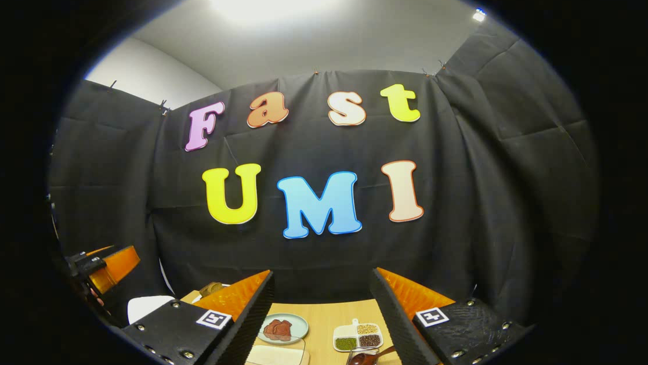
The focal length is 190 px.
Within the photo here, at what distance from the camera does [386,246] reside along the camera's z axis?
0.740 metres

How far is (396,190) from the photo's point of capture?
0.790 m

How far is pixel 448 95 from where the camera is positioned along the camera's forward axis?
85.4 centimetres

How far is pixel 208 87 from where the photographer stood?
1.942 metres

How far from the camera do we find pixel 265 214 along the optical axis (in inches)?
30.78

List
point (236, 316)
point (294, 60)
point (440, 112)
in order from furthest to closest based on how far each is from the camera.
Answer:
point (294, 60)
point (440, 112)
point (236, 316)

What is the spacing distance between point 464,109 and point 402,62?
163.1 cm

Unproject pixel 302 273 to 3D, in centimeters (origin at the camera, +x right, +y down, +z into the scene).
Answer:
(-9.5, 45.0, 73.4)

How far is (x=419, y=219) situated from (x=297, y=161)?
626 mm

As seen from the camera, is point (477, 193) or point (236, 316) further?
point (477, 193)

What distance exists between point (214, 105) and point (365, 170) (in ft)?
3.165

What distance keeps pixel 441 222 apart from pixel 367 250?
382 millimetres

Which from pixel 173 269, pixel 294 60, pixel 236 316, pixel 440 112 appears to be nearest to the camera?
pixel 236 316

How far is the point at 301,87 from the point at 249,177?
0.622 meters

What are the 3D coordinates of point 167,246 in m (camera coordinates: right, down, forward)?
(-0.851, 0.373, 0.692)

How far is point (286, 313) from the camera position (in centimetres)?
53.7

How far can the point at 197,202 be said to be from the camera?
0.784 metres

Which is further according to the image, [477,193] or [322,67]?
[322,67]

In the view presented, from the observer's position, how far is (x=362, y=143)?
84.5cm

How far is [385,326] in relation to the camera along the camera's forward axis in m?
0.406

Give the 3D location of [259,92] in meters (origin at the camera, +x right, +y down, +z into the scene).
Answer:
(-0.367, -0.596, 0.924)

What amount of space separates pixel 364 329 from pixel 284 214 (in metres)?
0.608

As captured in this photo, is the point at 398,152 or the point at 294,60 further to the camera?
the point at 294,60
